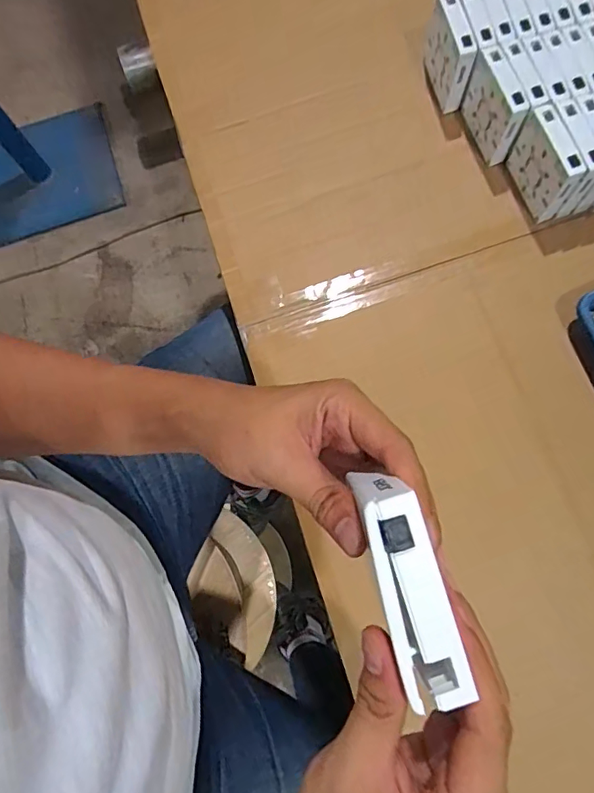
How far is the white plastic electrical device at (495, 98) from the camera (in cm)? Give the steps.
Endpoints: (497, 46), (488, 165)
Real span ≈ 13.8 cm
Span in the image = √((497 − 488)² + (165 − 46)²) = 119 px
Focal length ≈ 500 px
Depth = focal length × real span / span in the image = 500 × 13.8 / 119 = 58.0 cm
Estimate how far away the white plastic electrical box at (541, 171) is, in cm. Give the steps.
Endpoints: (525, 119), (570, 196)
Real span ≈ 9.9 cm
Span in the image = √((570 − 525)² + (196 − 119)²) = 89 px
Depth = focal length × real span / span in the image = 500 × 9.9 / 89 = 55.6 cm
